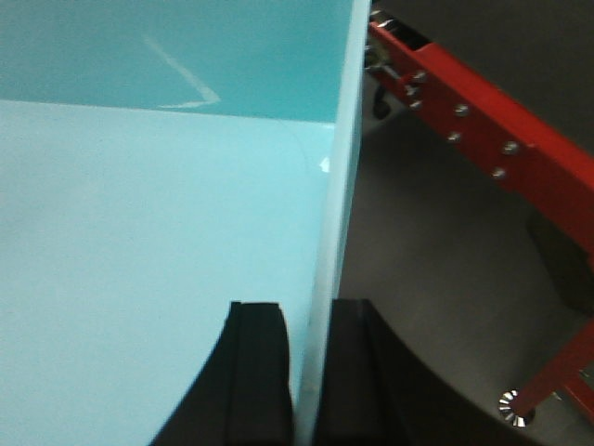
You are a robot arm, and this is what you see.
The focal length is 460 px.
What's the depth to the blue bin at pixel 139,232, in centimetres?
Around 21.2 cm.
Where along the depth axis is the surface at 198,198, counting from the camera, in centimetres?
I'd say 21.7 cm.
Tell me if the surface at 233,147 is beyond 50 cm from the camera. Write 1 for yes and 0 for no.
0
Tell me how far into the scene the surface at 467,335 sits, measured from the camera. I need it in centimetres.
Roughly 99.7 cm from the viewpoint.
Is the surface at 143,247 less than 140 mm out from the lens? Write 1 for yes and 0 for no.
0
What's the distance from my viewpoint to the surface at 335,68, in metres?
The depth is 0.227 m.
